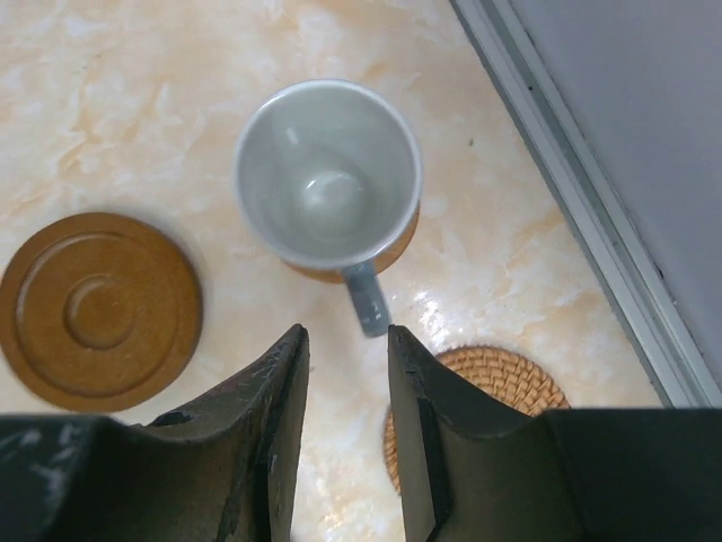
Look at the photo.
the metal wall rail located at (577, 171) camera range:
274 mm
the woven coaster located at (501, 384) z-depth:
246 mm
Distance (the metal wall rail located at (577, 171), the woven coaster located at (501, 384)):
141 mm
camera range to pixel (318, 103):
163 mm
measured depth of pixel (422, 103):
256 mm
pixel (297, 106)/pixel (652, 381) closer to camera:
pixel (297, 106)
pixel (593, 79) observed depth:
242 mm
